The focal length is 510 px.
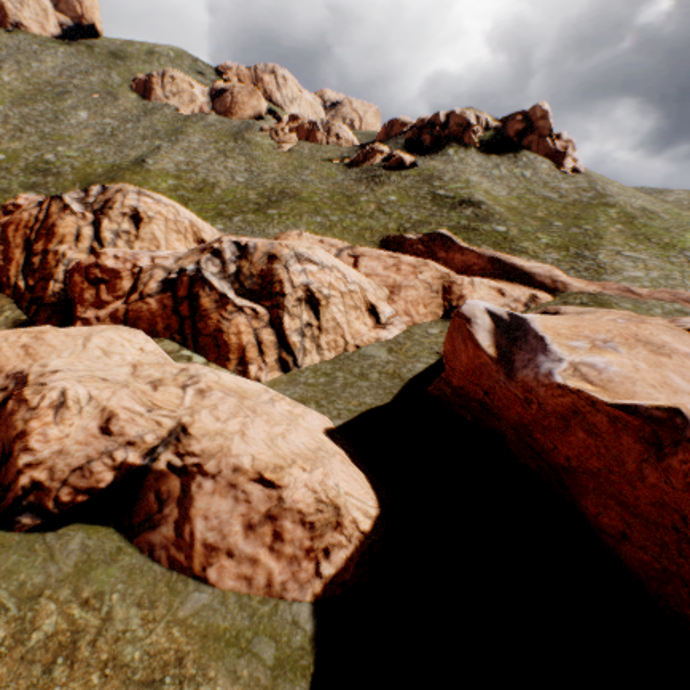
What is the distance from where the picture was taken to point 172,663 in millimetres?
13188

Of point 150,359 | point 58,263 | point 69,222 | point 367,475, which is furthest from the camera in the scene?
point 69,222

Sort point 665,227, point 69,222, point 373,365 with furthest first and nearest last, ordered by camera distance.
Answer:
1. point 665,227
2. point 69,222
3. point 373,365

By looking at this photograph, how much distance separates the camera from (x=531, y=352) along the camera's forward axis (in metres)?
18.1

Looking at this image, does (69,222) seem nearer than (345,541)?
No

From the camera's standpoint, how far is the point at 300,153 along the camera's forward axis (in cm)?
7705

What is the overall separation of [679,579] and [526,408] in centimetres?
598

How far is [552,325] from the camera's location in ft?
61.9

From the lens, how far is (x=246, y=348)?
2680 centimetres

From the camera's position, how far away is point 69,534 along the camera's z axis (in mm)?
16459

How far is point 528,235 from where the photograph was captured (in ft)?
162

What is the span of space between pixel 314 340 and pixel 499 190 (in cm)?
4354

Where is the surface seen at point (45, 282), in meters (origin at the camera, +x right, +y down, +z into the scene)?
(-19.73, -4.09, 32.64)

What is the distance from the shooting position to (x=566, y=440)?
15796 millimetres

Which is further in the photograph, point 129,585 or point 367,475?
point 367,475

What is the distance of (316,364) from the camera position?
2852 centimetres

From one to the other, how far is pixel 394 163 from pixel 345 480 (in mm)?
57793

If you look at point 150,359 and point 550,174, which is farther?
point 550,174

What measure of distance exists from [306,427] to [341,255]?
20.5m

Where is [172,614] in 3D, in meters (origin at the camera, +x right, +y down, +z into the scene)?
(-5.01, 7.80, 14.49)

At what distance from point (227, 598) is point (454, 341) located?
1308 cm

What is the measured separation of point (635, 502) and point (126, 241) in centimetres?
3403

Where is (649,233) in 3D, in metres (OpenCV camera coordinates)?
(29.04, -10.69, 50.39)
